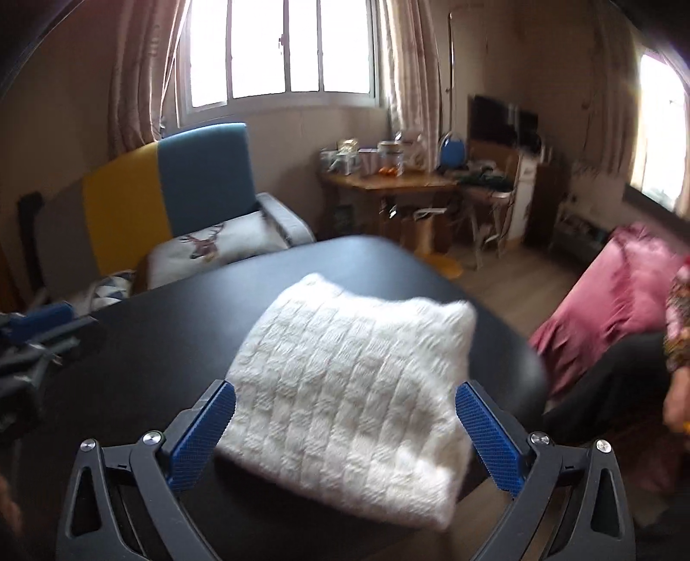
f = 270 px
> What's the depth of the white knit garment at [349, 389] in this frame?
roughly 0.212 metres
> For the log: distance between the white knit garment at [349, 389] and the point at [289, 96]?
roughly 1.484 metres
> Are the camera and the point at [136, 171] separated by more than 0.5 metres? Return a boolean.
true
> What is the Euclidean distance between the point at [370, 441] and the point at [136, 171]?
roughly 1.187 metres
